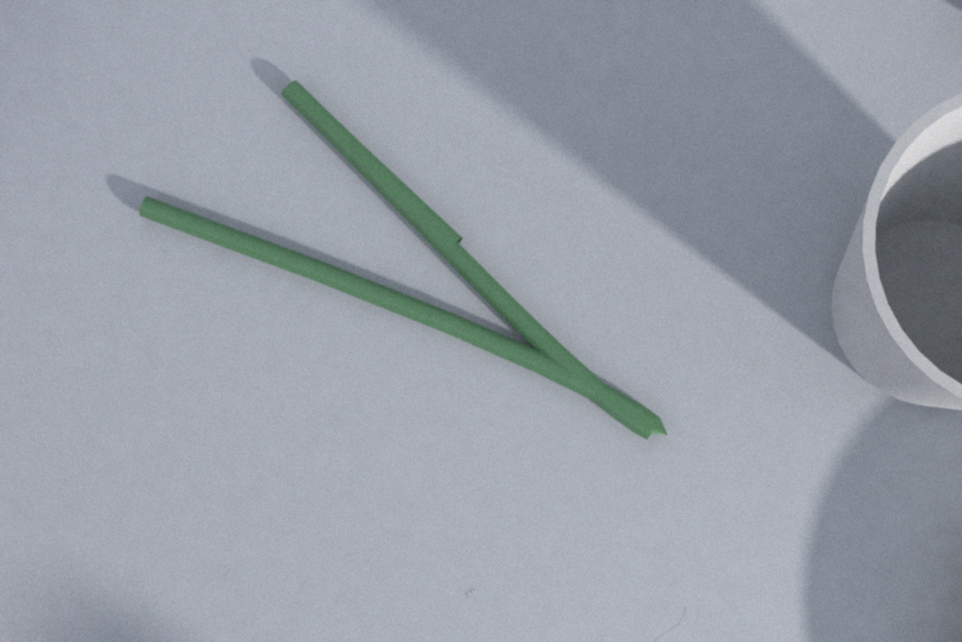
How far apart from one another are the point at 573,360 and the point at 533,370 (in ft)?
0.039

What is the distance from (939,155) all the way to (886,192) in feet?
0.067

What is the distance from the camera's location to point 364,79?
0.477 metres

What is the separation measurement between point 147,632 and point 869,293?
0.224m

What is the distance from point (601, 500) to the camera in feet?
1.499

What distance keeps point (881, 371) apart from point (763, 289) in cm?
5.4

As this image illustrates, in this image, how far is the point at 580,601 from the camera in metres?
0.452

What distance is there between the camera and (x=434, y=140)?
47.4 cm

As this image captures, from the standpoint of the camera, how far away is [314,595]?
0.453 meters

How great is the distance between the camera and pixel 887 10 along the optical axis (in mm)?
480

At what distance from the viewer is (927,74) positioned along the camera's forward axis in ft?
1.564

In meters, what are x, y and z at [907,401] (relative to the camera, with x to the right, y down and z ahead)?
(0.123, 0.023, 0.457)

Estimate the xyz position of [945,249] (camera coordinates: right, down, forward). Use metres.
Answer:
(0.136, -0.021, 0.464)

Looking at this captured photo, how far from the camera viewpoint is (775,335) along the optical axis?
0.464 m

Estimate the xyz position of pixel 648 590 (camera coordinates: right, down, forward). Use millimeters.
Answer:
(48, 77, 453)

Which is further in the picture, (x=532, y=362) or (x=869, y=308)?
(x=532, y=362)

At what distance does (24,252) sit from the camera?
468mm

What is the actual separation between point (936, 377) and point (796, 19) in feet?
0.495

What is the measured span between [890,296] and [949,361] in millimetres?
25

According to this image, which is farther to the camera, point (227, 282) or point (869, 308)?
point (227, 282)
